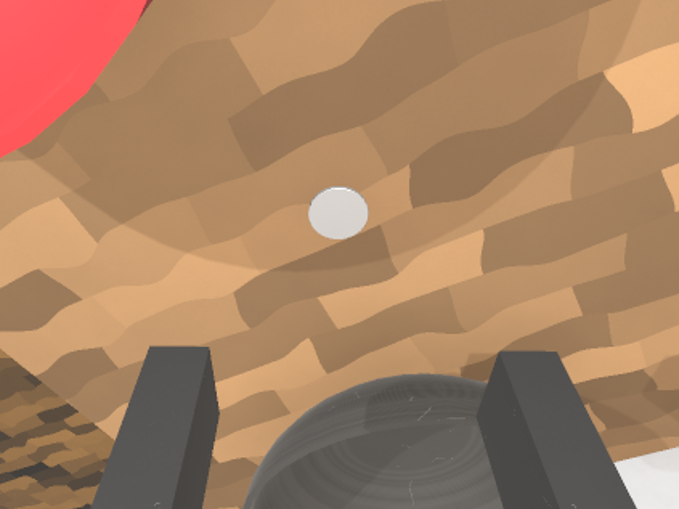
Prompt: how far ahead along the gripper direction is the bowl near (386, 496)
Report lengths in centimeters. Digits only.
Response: 6

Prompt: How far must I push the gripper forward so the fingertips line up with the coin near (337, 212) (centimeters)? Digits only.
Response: 7

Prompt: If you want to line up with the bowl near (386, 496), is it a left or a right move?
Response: right

